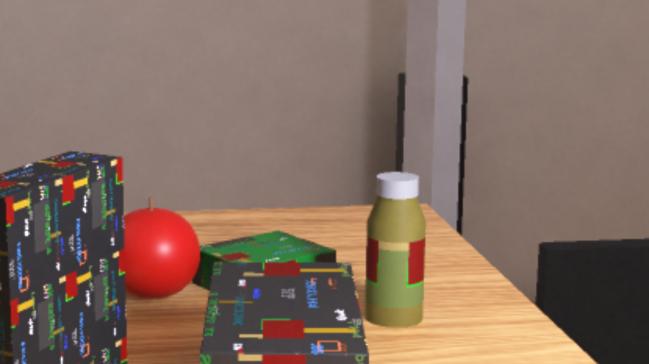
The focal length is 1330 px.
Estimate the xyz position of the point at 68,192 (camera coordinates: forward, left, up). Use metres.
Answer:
(0.654, 0.127, -0.005)

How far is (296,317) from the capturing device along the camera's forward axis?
0.799 metres

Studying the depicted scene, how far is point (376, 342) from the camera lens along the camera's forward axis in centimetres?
94.2

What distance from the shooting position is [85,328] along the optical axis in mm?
681

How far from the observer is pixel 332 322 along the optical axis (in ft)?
2.599

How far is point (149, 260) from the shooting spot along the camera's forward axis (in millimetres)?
990

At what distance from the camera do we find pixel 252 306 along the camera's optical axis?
81.7 cm

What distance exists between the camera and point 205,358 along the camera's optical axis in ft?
2.424

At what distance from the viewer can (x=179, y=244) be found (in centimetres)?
100.0

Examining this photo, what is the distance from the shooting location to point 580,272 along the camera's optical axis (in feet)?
7.397
